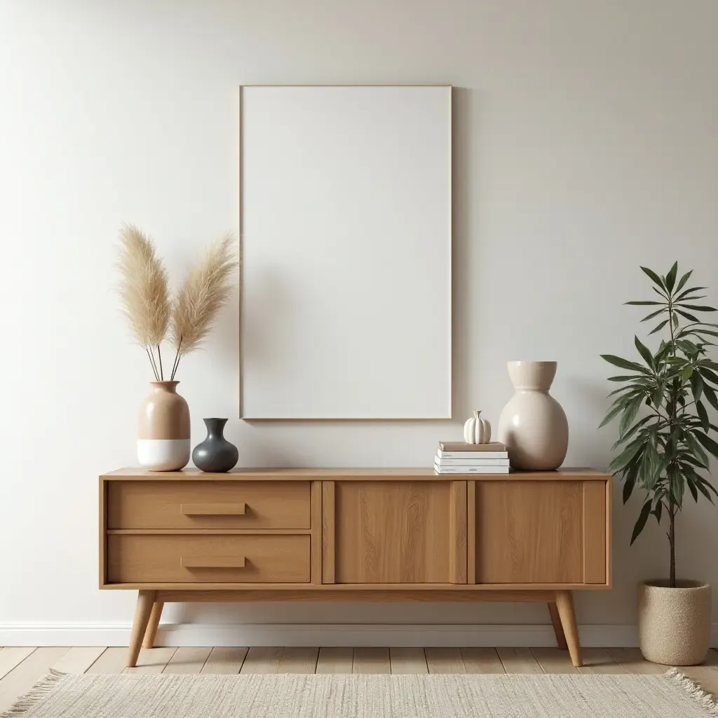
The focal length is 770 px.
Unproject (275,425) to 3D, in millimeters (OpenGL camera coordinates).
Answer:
(-315, -251, -2926)

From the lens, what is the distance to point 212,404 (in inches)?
115

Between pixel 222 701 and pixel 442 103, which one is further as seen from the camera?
pixel 442 103

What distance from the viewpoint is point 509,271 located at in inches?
115

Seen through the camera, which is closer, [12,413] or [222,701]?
[222,701]

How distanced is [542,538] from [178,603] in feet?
4.43

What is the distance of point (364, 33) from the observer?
9.63 feet

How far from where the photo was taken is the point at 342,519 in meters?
2.60

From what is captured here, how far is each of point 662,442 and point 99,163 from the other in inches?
90.5

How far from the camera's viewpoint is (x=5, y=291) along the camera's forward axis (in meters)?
2.93

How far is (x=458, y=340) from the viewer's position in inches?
115

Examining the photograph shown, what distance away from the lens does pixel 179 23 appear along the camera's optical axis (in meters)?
2.94

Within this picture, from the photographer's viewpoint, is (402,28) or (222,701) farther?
(402,28)

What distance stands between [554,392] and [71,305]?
186 cm

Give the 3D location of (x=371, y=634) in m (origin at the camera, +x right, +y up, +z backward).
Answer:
(0.05, -1.03, -2.88)

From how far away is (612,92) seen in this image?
2938mm

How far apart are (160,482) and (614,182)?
1.99 metres

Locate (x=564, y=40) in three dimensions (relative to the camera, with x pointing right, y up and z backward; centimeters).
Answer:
(78, 121, -294)

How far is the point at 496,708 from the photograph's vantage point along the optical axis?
2287 millimetres

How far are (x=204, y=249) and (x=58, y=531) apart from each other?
1.20 meters

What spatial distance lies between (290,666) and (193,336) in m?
1.21
